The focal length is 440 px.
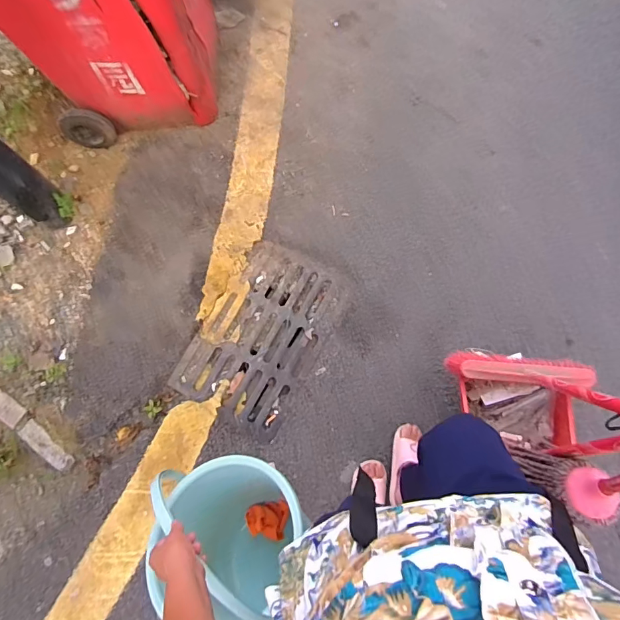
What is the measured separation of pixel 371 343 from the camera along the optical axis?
1428mm

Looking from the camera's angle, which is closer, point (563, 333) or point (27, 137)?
point (563, 333)

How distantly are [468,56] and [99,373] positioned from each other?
5.669 feet

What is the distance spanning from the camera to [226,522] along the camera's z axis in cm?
103.4

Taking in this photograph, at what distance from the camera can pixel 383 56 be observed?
1.695m

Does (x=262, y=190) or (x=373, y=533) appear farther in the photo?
(x=262, y=190)

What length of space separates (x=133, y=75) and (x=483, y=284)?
1.272 metres

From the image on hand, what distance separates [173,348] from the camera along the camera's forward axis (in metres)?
1.461

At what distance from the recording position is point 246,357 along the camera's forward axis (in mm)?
1478

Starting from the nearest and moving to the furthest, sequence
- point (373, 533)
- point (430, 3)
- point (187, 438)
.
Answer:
1. point (373, 533)
2. point (187, 438)
3. point (430, 3)

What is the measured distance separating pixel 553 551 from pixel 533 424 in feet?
3.209

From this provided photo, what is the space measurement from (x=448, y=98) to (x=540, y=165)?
40.9cm

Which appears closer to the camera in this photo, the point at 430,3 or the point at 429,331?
the point at 429,331

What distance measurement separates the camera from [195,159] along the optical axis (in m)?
1.609

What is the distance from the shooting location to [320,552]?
0.481 m

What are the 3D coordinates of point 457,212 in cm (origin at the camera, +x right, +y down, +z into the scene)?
(50.1, -33.2, 150.7)

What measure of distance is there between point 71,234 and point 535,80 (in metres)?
1.756

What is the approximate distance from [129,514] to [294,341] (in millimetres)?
721

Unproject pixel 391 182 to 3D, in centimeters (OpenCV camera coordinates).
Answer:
(28.8, -44.9, 156.4)

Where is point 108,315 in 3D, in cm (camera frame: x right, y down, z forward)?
(-67.4, 1.8, 149.1)

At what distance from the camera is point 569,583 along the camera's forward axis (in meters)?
0.266

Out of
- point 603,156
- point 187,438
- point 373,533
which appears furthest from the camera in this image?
point 603,156

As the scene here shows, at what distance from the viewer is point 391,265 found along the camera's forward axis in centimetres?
149.0
